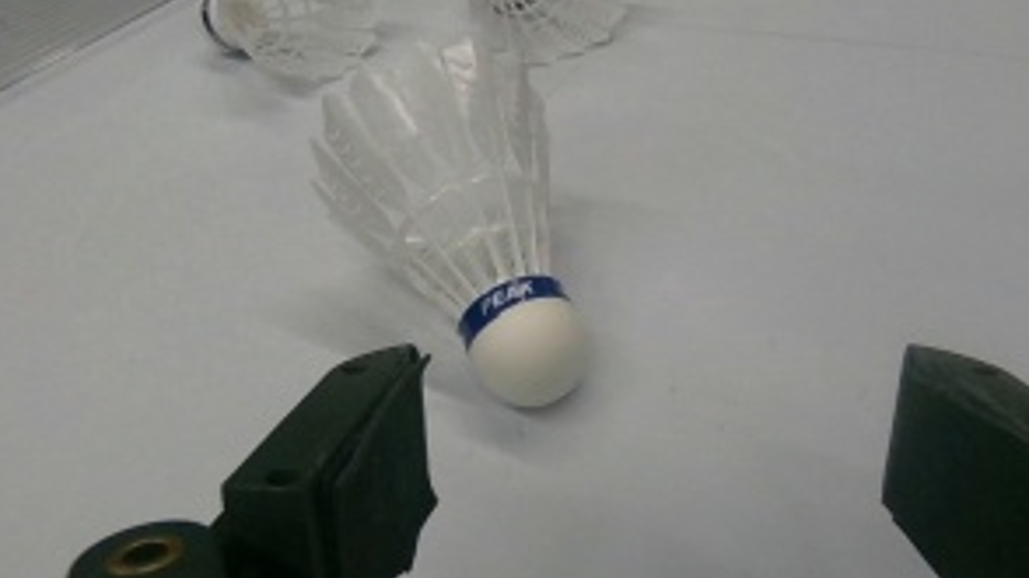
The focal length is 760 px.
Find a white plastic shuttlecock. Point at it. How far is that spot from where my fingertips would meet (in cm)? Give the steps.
Where the fingertips would meet: pixel (657, 422), depth ≈ 11.2 cm
White plastic shuttlecock: pixel (432, 152), depth ≈ 16.8 cm
Forward = object depth - fingertip depth = 16.8 - 11.2 = 5.6 cm
Right of the fingertips ≈ -4.5 cm
Down from the fingertips ≈ -5.6 cm
Straight-line distance = sqrt(forward^2 + right^2 + down^2) = sqrt(5.6^2 + (-4.5)^2 + (-5.6)^2) = 9.1 cm
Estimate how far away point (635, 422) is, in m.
0.166
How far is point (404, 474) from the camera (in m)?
0.089
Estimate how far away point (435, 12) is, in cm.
33.6
